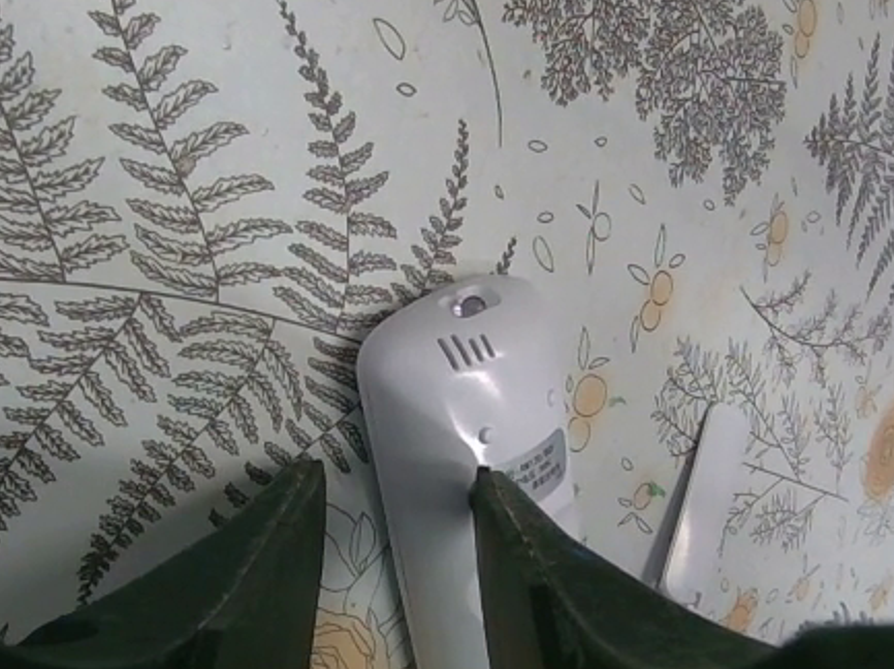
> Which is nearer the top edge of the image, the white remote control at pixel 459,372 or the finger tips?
the white remote control at pixel 459,372
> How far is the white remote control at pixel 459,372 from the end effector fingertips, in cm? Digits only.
2.4
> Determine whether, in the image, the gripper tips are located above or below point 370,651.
above
